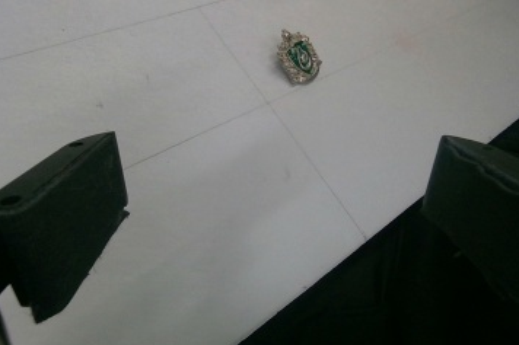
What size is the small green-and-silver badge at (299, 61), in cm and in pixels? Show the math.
Physical span ≈ 4.0 cm
Edge pixels: (282, 29), (310, 80)
Span in pixels = √((310 − 282)² + (80 − 29)²) = 58 px
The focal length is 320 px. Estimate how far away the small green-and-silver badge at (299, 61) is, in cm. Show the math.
Distance = focal length × physical span ÷ span in pixels = 320 × 4.0 ÷ 58 = 22.1 cm
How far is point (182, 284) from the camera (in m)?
0.156
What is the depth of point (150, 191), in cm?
17.1
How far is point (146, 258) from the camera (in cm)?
15.7
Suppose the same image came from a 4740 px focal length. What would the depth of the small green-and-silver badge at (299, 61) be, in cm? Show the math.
Distance = focal length × physical span ÷ span in pixels = 4740 × 4.0 ÷ 58 = 326.9 cm
